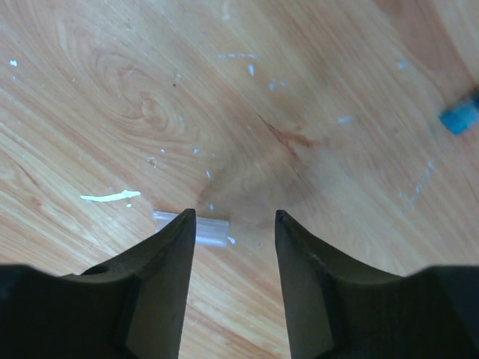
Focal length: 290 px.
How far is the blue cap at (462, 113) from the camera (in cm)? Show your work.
Real span ≈ 1.0 cm
Edges: (458, 105), (470, 127)
Span in the image = √((470 - 458)² + (127 - 105)²) = 25 px
Distance = focal length × real span / span in the image = 290 × 1.0 / 25 = 11.6 cm
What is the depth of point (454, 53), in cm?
11.0
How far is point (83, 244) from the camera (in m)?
0.179
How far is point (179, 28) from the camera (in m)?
0.111
